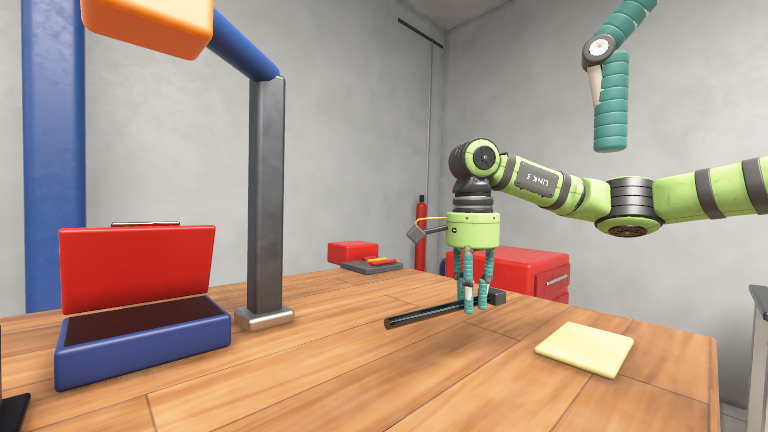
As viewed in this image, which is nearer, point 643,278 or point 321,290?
point 321,290

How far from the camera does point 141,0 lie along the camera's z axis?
0.331 meters

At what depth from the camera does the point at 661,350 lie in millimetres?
589

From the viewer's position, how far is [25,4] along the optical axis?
105.5cm

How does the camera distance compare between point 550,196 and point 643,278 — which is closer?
point 550,196

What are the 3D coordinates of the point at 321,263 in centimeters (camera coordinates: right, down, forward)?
(-47.4, 36.0, 234.0)

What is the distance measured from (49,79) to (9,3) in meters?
0.547

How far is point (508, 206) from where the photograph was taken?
9.043 ft

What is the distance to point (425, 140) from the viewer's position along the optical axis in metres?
3.112

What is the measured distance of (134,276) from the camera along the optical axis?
1.846 feet

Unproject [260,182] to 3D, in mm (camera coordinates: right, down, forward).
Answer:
(-251, -68, 626)

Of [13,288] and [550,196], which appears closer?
[550,196]

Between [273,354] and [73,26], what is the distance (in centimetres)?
145.7

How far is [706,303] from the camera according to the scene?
1.869 meters

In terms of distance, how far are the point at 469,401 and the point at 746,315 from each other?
238.1 cm

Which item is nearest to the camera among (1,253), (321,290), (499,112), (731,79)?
(321,290)

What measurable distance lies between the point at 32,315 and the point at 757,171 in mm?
1296

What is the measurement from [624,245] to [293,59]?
263.3 centimetres

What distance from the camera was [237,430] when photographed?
13.93 inches

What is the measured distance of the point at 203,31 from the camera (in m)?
0.373

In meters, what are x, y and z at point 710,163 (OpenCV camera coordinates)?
(1.963, -0.316, 1.854)

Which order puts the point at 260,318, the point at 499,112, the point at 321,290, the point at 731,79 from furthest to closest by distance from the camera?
the point at 499,112 > the point at 731,79 > the point at 321,290 > the point at 260,318

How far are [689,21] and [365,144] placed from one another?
2.242 m
